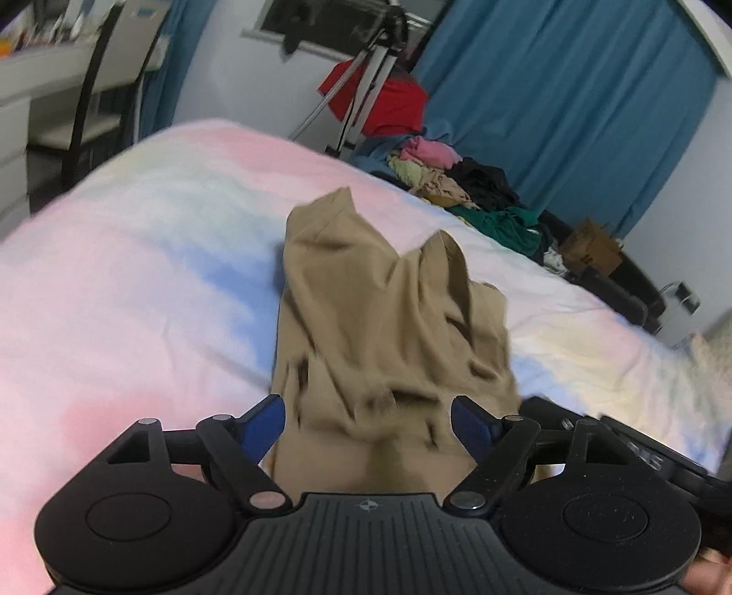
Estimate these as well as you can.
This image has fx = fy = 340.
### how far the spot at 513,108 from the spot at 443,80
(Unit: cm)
Around 37.0 centimetres

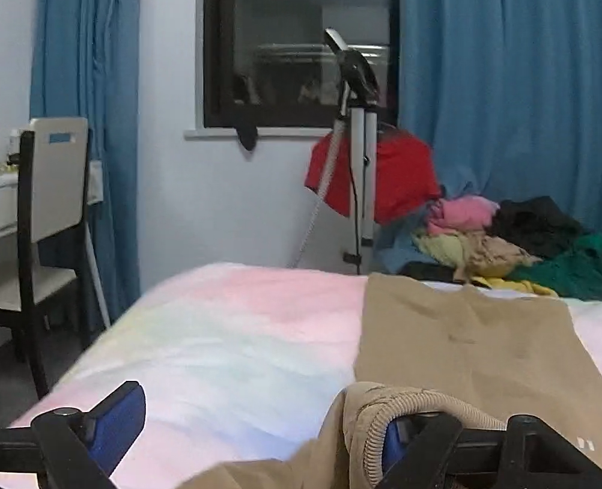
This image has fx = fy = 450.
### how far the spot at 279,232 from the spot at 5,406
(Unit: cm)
Around 119.2 centimetres

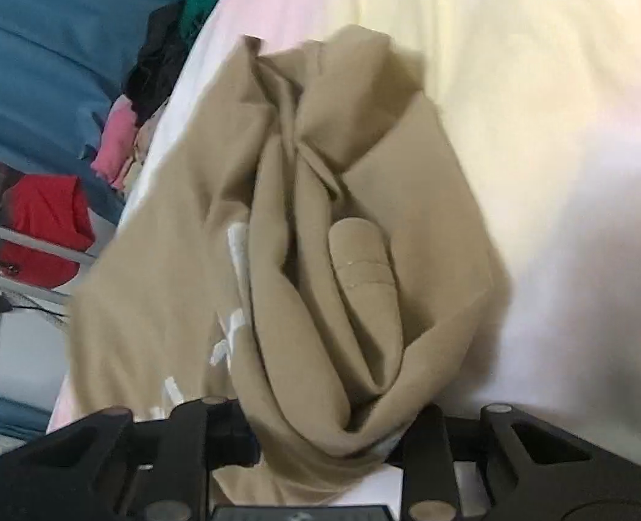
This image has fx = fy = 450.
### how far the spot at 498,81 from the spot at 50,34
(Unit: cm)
Around 147.2 centimetres

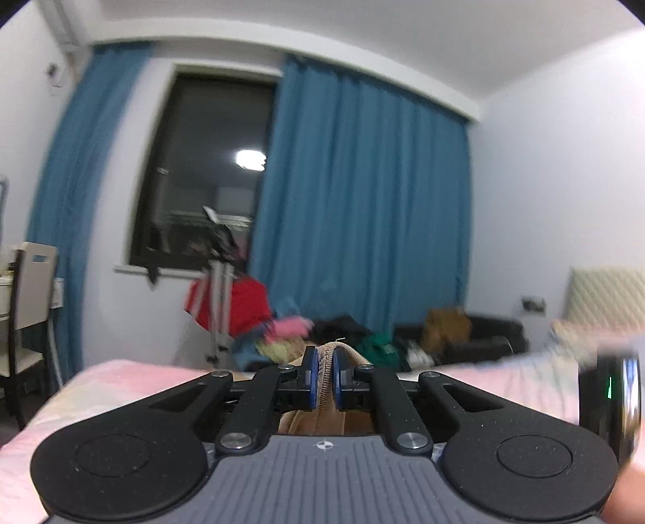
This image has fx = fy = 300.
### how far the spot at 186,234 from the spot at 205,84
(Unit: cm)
Around 110.8 centimetres

